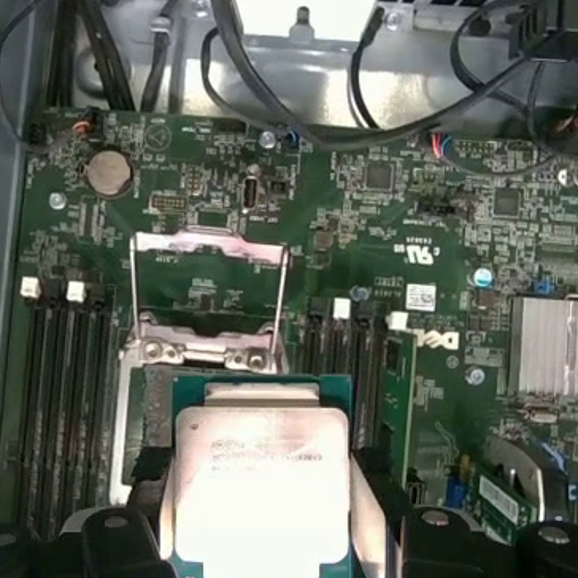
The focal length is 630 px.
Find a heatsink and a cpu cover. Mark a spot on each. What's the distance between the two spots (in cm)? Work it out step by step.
Heatsink: pixel (569, 348), depth ≈ 26.8 cm
Cpu cover: pixel (240, 248), depth ≈ 28.5 cm
Difference in the image plane ≈ 14.7 cm
Depth difference = 28.5 − 26.8 = 1.7 cm
Total distance = √(difference in the image plane² + depth difference²) = √(14.7² + 1.7²) = 14.8 cm
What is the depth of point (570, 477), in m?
0.275
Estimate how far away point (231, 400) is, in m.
0.158
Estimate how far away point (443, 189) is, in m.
0.285
